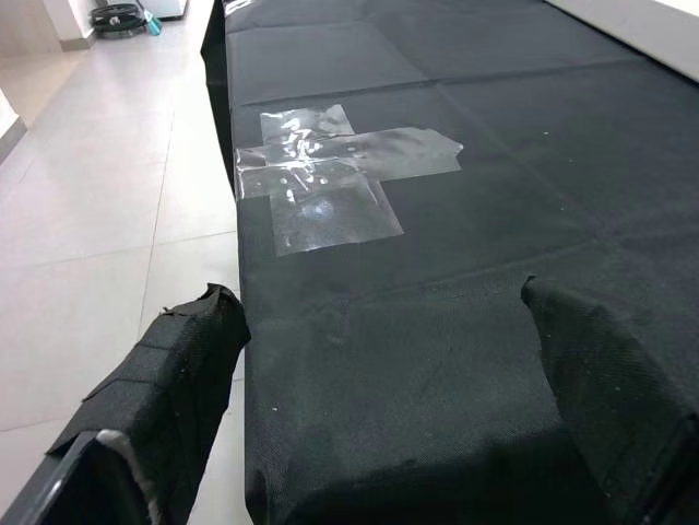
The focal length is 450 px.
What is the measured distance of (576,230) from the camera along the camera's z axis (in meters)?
0.209

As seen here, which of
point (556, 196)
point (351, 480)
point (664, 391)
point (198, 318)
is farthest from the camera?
point (556, 196)

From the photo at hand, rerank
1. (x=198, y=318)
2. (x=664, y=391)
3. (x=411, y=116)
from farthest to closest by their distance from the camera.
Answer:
(x=411, y=116) → (x=198, y=318) → (x=664, y=391)

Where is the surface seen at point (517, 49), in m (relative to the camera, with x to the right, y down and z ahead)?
(0.149, -0.195, 0.405)

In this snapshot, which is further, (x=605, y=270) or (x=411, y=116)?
(x=411, y=116)

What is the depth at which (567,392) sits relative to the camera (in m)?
0.085

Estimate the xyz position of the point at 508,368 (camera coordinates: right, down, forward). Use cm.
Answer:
(5.4, 3.5, 15.6)

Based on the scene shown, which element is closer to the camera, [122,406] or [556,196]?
[122,406]

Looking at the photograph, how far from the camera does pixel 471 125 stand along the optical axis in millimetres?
295

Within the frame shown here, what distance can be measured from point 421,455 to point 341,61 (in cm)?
35.3

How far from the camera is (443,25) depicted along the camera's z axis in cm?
46.6

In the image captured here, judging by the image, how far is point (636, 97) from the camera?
1.050 feet

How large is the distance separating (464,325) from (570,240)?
7.4cm

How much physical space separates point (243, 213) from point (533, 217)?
5.74 inches

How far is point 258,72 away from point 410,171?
0.206 m

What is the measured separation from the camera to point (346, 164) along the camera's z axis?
10.40 inches

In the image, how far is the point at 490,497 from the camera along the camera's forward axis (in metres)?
0.134

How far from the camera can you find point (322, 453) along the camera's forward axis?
5.38 inches

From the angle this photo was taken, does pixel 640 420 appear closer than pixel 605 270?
Yes

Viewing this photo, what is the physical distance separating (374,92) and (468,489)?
11.35 inches

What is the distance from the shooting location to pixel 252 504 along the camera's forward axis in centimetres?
13.3

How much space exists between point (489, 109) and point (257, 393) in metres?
0.252

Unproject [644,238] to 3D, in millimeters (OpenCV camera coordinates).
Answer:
(132, -12, 202)
